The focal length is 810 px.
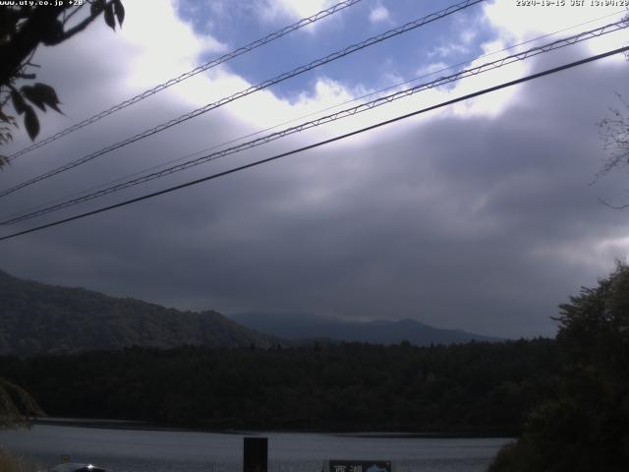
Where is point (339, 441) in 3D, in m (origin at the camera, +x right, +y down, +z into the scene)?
(2.40, 19.63, 78.00)

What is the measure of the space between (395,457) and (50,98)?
189 ft

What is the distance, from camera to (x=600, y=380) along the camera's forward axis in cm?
2244

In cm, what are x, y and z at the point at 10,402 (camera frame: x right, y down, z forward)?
(-577, 316, 1546)

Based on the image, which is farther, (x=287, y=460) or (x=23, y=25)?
(x=287, y=460)

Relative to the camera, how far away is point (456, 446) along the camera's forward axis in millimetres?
69562

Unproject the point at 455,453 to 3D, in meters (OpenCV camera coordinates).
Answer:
(11.01, 17.00, 63.59)

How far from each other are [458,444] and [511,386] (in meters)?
8.46

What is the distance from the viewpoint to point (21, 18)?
16.8 feet

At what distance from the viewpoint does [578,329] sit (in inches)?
996

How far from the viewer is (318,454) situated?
63.7 meters

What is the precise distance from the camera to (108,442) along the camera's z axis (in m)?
73.5

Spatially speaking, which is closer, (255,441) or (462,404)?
(255,441)

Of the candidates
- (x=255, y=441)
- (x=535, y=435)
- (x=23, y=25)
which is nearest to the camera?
(x=23, y=25)

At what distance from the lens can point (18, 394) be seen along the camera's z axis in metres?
17.0

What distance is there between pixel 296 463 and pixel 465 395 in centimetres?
2899

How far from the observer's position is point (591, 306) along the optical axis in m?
24.9

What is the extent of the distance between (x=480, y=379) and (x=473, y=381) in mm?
1846

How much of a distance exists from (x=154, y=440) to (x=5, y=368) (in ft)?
51.2

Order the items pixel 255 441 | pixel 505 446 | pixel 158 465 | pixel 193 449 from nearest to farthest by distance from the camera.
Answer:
pixel 255 441 < pixel 505 446 < pixel 158 465 < pixel 193 449

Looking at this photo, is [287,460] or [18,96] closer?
[18,96]

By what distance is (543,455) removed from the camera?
81.7ft

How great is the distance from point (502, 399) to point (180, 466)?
30614 mm
